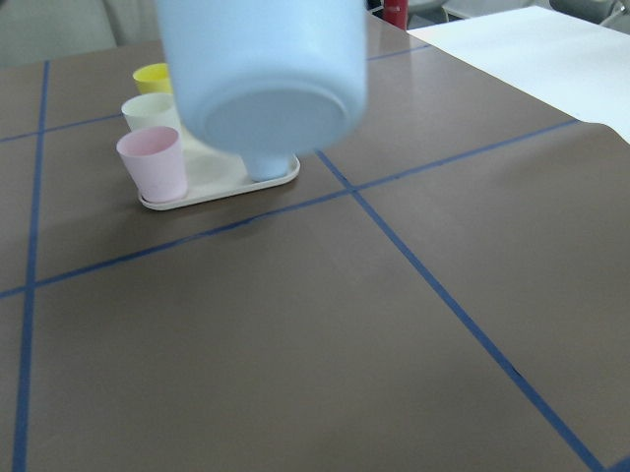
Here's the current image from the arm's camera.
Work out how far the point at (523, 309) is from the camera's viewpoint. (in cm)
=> 44.3 cm.
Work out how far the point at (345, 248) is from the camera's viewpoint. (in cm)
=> 52.4 cm.
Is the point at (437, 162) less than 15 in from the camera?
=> No.
